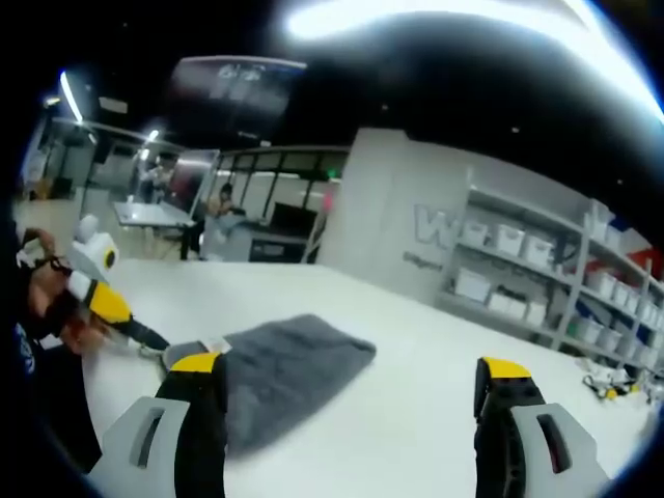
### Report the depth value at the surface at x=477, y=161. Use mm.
Close to 2422 mm.

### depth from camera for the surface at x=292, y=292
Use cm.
About 71 cm.

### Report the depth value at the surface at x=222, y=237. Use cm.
Somewhere near 244 cm.

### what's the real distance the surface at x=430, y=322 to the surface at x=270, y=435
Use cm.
76 cm or so.

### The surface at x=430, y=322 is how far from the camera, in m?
Somewhere near 0.80 m.

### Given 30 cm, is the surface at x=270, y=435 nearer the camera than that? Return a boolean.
True

